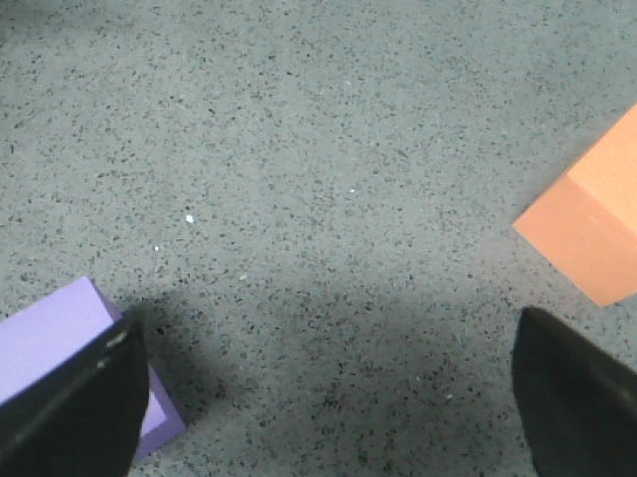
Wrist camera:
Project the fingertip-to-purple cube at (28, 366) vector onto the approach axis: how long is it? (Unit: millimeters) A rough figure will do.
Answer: 63
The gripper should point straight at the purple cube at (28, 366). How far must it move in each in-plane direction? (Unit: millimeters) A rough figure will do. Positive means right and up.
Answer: -103, -49
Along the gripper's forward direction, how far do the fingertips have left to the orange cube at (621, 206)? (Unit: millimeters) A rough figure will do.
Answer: 133
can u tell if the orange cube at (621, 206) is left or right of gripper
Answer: right
